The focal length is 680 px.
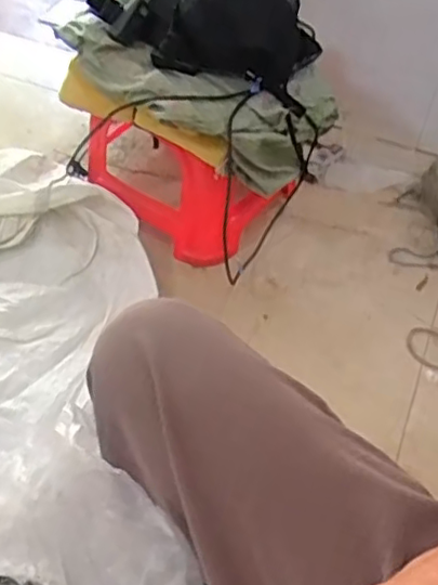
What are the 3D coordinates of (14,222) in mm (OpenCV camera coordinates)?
(-328, -112, 1075)

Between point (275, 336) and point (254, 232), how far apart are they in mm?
308

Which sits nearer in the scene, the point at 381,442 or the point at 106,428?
the point at 106,428

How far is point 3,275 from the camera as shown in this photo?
1064 mm

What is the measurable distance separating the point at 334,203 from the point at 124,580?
956 mm

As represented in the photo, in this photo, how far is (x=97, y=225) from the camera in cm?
108.3

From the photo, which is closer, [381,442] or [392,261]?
[381,442]

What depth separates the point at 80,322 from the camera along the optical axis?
0.990 metres

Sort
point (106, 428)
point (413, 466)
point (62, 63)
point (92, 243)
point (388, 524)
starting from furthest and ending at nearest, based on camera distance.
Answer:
point (62, 63) → point (92, 243) → point (413, 466) → point (106, 428) → point (388, 524)

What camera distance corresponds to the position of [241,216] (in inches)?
42.88

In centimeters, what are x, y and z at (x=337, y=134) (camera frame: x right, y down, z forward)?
(23.6, -31.3, 133.7)

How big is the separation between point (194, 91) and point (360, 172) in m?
0.524

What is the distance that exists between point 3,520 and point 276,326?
587 millimetres

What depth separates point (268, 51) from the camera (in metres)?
0.852

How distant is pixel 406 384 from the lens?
1.000 metres

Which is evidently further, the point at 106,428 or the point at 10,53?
the point at 10,53

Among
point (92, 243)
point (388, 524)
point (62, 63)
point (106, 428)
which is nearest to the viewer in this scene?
point (388, 524)

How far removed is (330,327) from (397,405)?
15.9 cm

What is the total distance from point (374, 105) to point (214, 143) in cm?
62.2

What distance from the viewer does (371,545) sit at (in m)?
0.389

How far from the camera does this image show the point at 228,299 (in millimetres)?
1055

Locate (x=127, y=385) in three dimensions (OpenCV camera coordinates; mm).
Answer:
(-58, 58, 433)

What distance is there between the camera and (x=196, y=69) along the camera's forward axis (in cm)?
93.6
